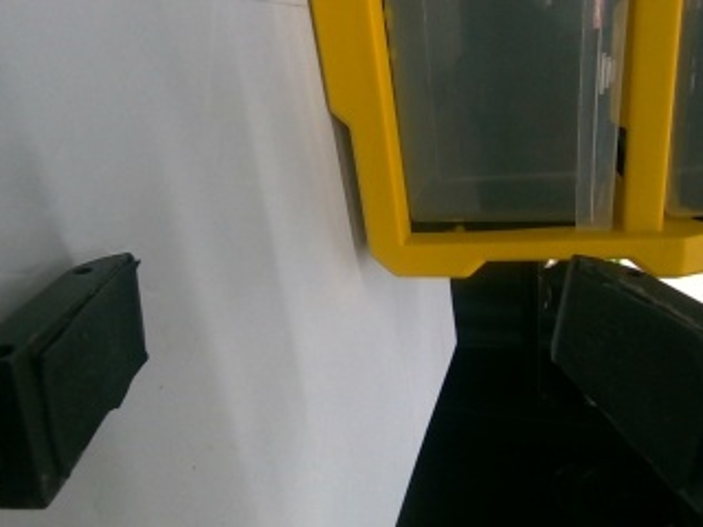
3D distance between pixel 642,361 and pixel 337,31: 15.5 centimetres
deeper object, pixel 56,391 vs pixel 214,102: pixel 214,102
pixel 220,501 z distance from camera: 12.8 centimetres
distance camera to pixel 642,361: 8.0 centimetres
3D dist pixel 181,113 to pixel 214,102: 1.5 centimetres
